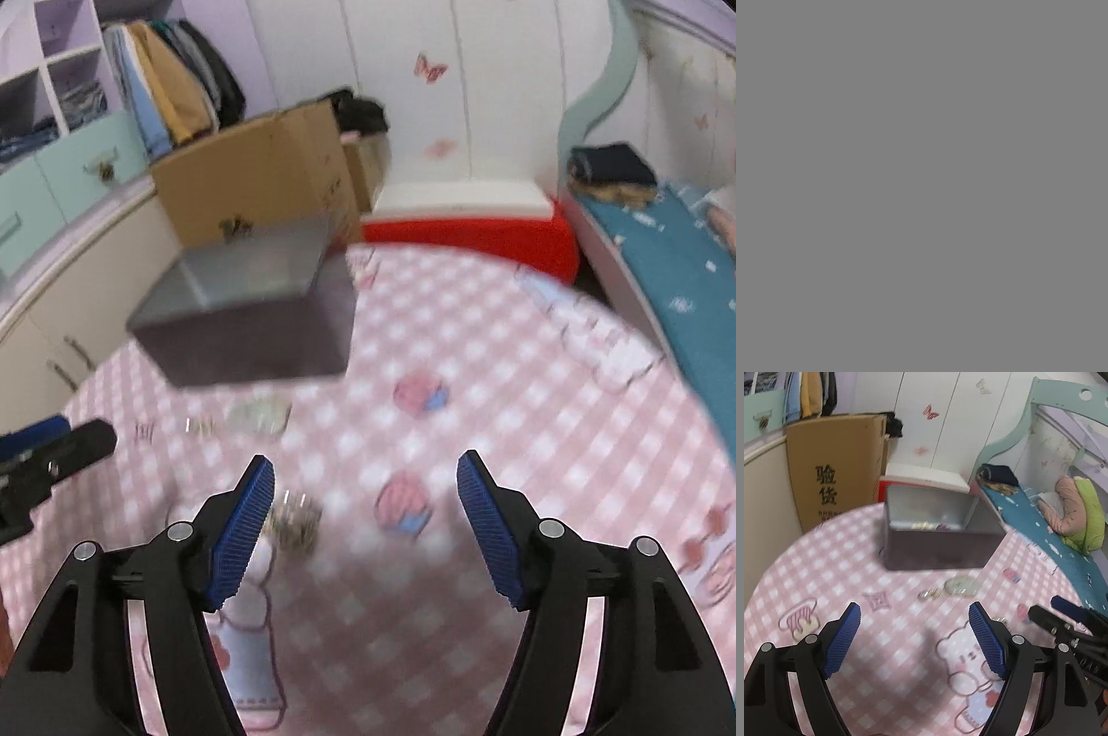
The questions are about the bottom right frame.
[INFO] far object the spot at (827, 636) vs the grey metal tin at pixel (938, 548): the grey metal tin at pixel (938, 548)
[INFO] the pink checked tablecloth at pixel (826, 573) z distance from camera: 7.1 inches
[INFO] depth at the spot at (790, 611): 5.3 inches
[INFO] estimated depth of the pale green disc at pixel (960, 586): 8.1 inches
[INFO] deeper of the spot at (835, 439) and the spot at (985, 684): the spot at (835, 439)
[INFO] the spot at (989, 522) depth value: 9.1 inches
[INFO] viewer distance to the spot at (918, 469): 51.2 inches
